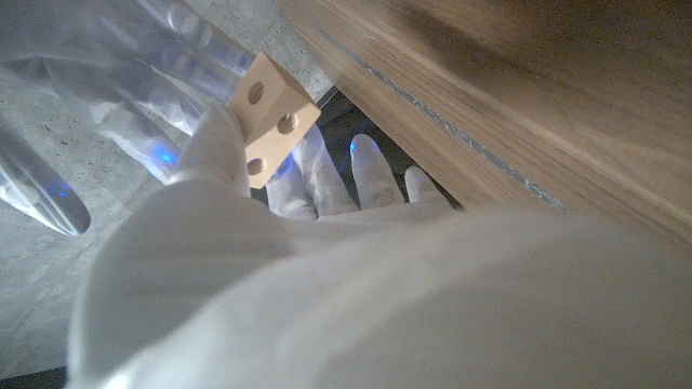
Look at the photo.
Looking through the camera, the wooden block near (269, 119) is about 111 mm away.
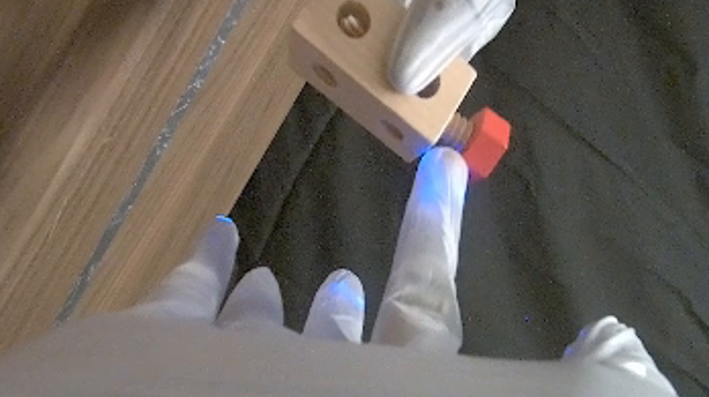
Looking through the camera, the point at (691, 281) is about 620 mm away.
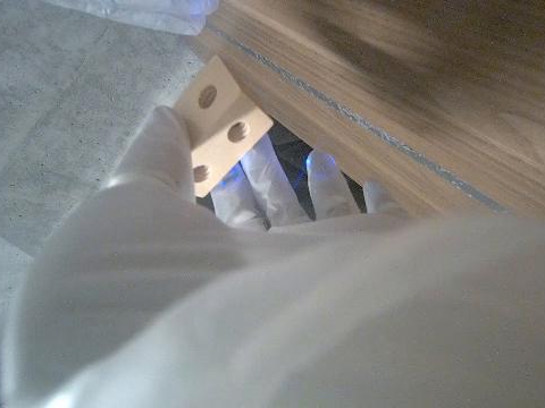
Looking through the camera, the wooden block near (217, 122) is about 118 mm away.
